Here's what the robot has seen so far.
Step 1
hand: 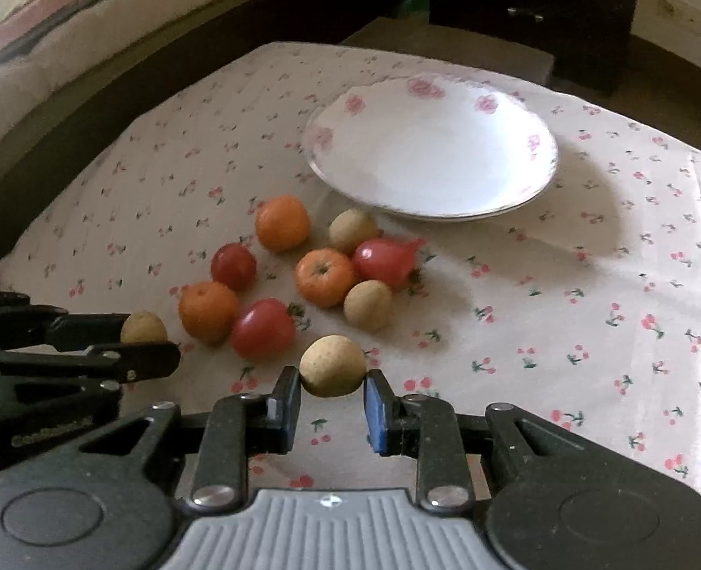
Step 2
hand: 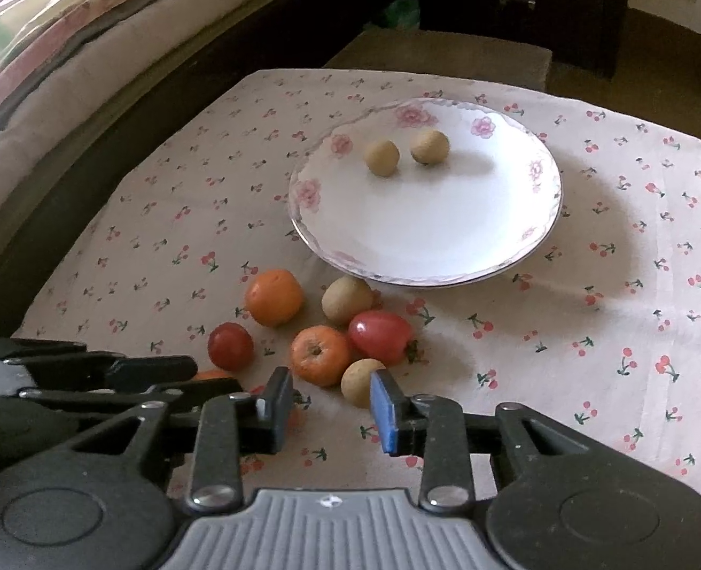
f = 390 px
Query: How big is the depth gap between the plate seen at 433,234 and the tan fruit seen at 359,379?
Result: 61 mm
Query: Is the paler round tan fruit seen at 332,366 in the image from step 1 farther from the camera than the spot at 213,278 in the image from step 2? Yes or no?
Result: no
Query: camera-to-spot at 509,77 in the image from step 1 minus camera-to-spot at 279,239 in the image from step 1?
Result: 125 mm
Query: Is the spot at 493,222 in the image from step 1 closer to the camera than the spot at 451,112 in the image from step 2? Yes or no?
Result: yes
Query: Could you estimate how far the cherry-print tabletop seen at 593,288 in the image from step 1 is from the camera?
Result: 219 mm
